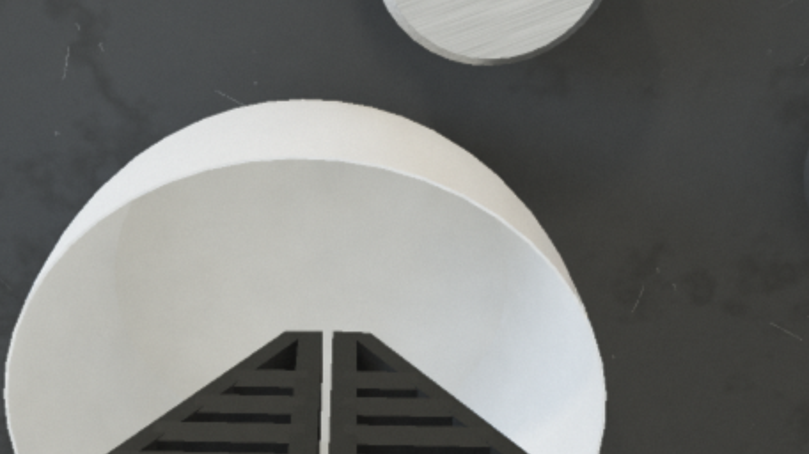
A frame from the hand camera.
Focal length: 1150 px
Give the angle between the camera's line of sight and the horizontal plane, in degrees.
61 degrees
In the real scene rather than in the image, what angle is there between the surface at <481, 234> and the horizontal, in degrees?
0 degrees
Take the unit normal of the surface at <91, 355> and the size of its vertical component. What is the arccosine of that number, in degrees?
68 degrees
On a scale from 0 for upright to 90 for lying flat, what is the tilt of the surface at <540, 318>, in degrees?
21 degrees
